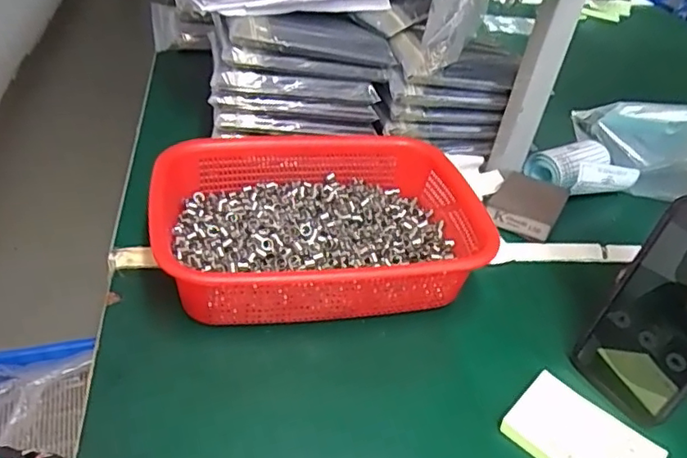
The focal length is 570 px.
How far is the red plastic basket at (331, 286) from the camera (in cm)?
52.6
